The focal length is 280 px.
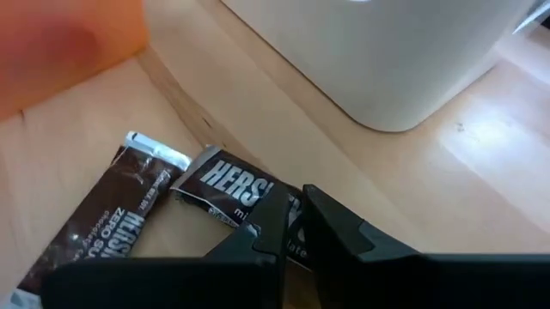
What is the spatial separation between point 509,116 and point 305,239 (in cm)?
13.7

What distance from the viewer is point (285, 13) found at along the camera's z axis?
13.7cm

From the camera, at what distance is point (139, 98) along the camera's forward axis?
0.485 feet

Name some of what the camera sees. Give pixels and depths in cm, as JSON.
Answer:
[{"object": "brown candy", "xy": [225, 190], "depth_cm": 11.1}]

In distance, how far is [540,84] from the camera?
0.162 m

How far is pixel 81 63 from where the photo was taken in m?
0.145

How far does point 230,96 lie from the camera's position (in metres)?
0.151

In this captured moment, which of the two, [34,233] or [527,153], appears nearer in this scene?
[34,233]

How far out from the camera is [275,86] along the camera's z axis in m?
0.155

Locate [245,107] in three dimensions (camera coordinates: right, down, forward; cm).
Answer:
(-1.5, -2.3, 14.7)

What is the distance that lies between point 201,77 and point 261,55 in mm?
38

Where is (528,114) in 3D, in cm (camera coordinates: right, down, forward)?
(13.9, -2.1, 15.1)

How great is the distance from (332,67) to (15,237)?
0.152m

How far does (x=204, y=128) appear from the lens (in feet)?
0.459

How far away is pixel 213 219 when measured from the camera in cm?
11.7

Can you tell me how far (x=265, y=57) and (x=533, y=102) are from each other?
0.154 meters

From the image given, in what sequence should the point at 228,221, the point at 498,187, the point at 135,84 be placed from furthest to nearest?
the point at 135,84 → the point at 498,187 → the point at 228,221

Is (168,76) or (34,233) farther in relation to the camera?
(168,76)
